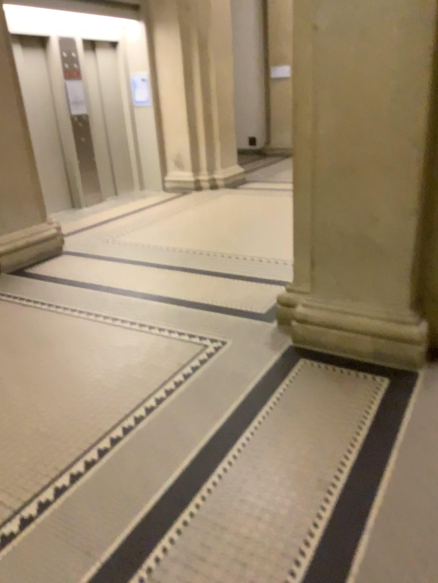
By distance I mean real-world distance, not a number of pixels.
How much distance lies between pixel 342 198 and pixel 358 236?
0.21 m

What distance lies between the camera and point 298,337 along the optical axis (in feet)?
8.96

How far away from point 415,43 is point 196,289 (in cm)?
219

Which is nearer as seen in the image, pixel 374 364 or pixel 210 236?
pixel 374 364

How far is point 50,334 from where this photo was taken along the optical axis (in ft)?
10.2

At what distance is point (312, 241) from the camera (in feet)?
8.65

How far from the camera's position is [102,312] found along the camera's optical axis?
133 inches

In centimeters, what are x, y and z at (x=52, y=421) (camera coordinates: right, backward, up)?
(-78, -224, -64)

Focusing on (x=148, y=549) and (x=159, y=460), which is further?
(x=159, y=460)

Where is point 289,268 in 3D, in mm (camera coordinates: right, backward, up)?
(586, -3893, 134)

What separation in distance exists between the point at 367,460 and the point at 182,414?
84 centimetres

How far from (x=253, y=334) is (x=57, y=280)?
1986 millimetres

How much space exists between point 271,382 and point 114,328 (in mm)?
1210

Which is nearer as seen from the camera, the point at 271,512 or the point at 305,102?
the point at 271,512

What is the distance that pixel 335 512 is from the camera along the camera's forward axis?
1655 millimetres

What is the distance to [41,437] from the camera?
2143 mm

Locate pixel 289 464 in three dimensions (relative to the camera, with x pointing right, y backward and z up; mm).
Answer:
(284, -1885, -712)

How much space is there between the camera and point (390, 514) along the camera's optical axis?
5.36ft

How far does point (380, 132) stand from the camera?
2209 mm

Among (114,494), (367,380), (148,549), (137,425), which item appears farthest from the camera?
(367,380)

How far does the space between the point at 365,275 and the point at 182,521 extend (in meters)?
1.50

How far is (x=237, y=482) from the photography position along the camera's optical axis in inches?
71.5

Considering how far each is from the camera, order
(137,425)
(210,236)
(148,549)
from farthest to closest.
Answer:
(210,236)
(137,425)
(148,549)
